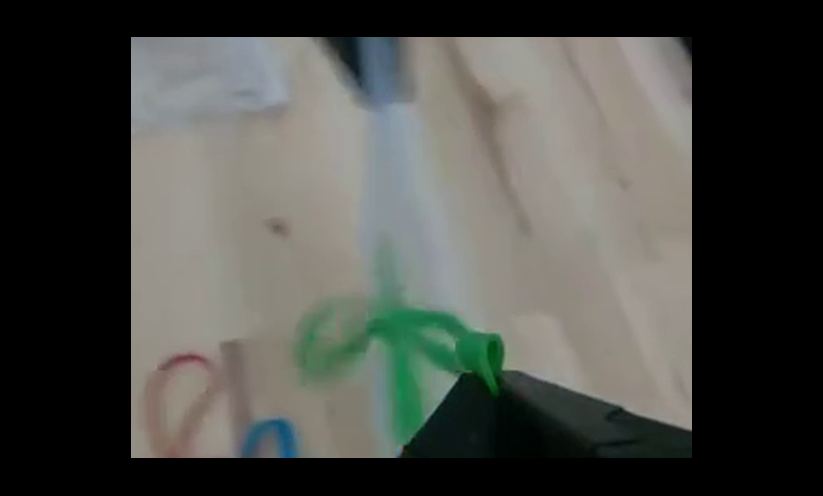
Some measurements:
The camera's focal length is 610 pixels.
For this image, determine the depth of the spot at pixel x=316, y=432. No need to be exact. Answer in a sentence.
It's roughly 28 centimetres from the lens.
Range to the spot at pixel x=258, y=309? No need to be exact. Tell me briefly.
Depth: 30 centimetres.
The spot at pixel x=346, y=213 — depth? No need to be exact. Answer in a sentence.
It's roughly 34 centimetres from the lens.
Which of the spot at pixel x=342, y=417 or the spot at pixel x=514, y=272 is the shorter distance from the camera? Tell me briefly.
Should be the spot at pixel x=342, y=417.
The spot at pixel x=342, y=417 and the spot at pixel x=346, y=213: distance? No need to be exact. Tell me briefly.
Straight line: 11 centimetres.
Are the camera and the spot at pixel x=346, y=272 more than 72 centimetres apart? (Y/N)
N
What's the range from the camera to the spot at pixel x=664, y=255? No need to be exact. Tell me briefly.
Somewhere near 36 centimetres.
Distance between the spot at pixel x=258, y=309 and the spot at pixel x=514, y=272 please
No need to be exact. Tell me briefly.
Just about 14 centimetres.
